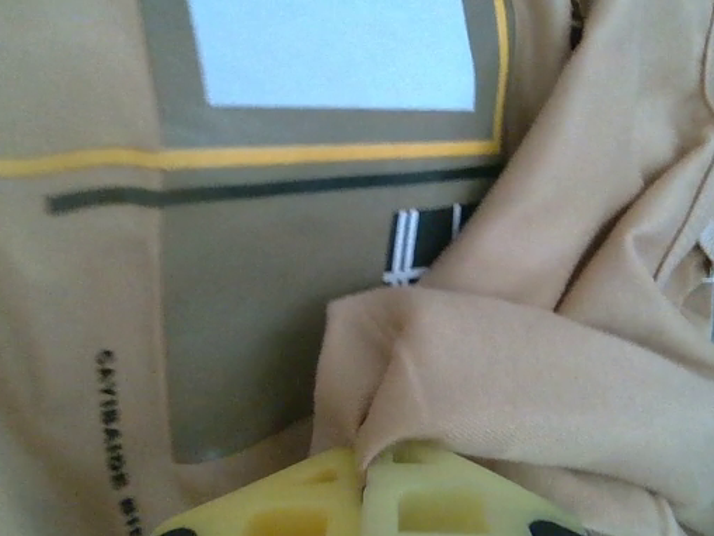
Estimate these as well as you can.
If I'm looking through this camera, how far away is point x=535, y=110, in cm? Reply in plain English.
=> The z-distance from the camera to point x=535, y=110 is 13.5 centimetres.
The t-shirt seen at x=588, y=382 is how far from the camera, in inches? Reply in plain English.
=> From the viewpoint of this photo, the t-shirt seen at x=588, y=382 is 4.0 inches away.
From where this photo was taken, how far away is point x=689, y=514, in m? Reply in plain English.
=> Point x=689, y=514 sits 0.127 metres from the camera.
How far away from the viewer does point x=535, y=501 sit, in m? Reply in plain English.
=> Seen from the camera, point x=535, y=501 lies at a depth of 0.066 metres.
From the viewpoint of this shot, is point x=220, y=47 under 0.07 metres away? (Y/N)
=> N
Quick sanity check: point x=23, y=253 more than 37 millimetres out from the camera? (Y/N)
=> Y
